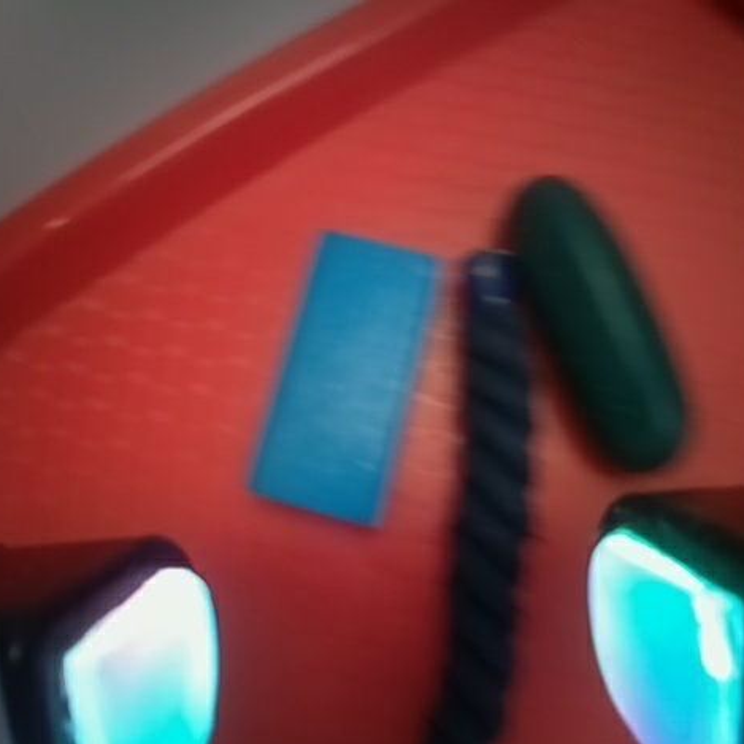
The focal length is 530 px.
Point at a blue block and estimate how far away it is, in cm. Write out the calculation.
Location: (348, 376)
Opposite edges: (311, 510), (384, 244)
Size in pixels = √((384 − 311)² + (510 − 244)²) = 276 px
Physical size ≈ 6.1 cm
Distance from the camera = focal length × physical size / size in pixels = 530 × 6.1 / 276 = 11.7 cm
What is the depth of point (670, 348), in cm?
11.4
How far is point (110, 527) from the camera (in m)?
0.118
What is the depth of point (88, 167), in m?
0.115
